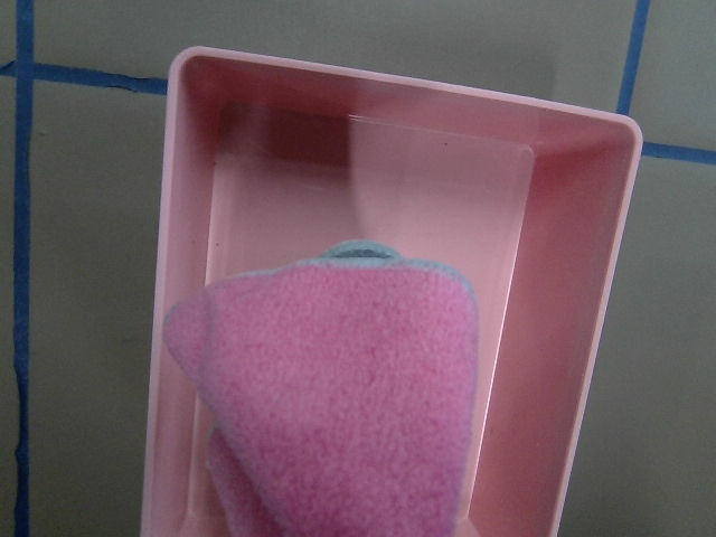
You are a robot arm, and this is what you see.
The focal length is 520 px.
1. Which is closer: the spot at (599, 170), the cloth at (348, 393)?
The cloth at (348, 393).
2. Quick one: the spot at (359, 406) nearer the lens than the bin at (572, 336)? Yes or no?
Yes.
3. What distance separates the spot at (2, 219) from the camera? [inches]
13.2 inches.
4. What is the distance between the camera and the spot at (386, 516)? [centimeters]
10.2 centimeters.
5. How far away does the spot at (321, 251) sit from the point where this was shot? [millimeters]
367 millimeters.
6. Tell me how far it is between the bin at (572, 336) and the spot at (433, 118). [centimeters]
16.0 centimeters.
